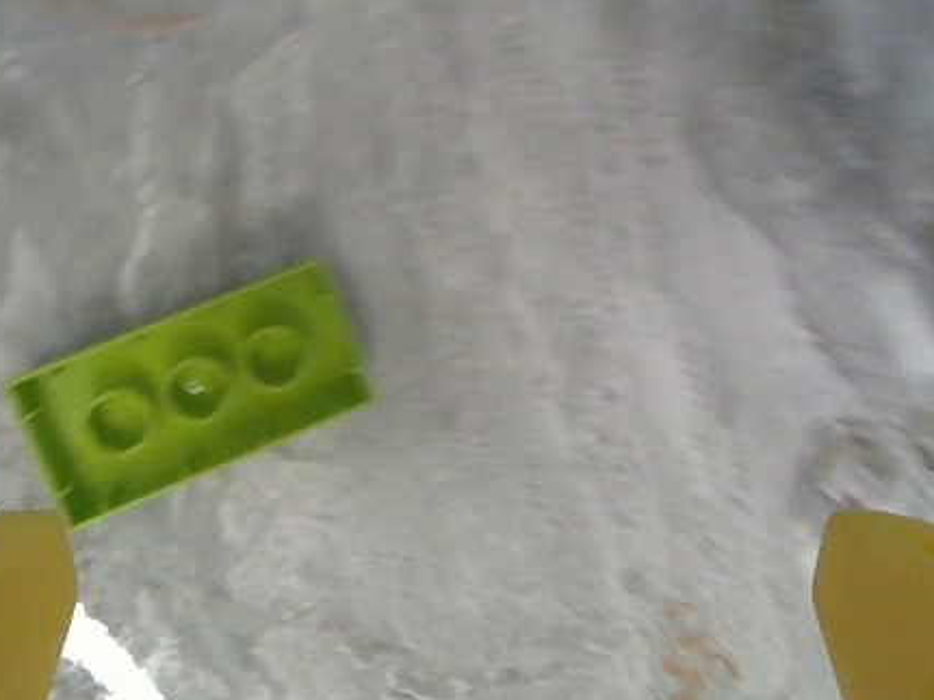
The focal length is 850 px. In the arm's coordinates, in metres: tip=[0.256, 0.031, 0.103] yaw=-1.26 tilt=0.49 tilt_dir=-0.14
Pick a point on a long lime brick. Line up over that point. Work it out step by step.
Long lime brick: pixel (191, 391)
Going straight down, the gripper lands at: (352, 409)
Gap right in the picture ≈ -0.031 m
Gap up in the picture ≈ 0.005 m
Picture right, in the arm's axes = (cos(yaw), sin(yaw)) = (cos(-1.26), sin(-1.26)) = (0.306, -0.952)
Picture up, in the arm's axes = (-sin(yaw), cos(yaw)) = (0.952, 0.306)
Move = gap right × picture right + gap up × picture up = -0.031 × (0.306, -0.952) + 0.005 × (0.952, 0.306) = (-0.005, 0.031) m
Goal = tip + move = (0.256, 0.031) + (-0.005, 0.031) = (0.251, 0.062) m
Distance to move = √((-0.005)² + 0.031²) = 0.031 m
Lined up before the move (within 0.02 m)? 0.031 ≥ 0.02, so no
